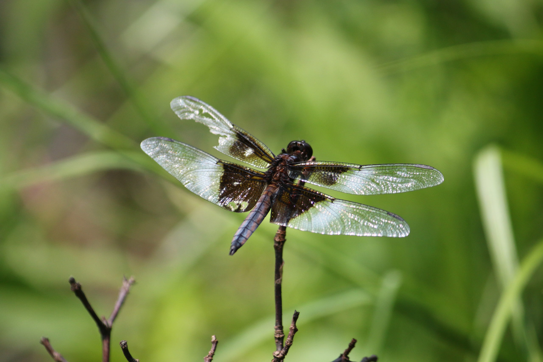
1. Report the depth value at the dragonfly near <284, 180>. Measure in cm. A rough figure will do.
The depth is 12 centimeters.
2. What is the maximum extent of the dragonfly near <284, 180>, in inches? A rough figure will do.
It comes to about 3 inches.
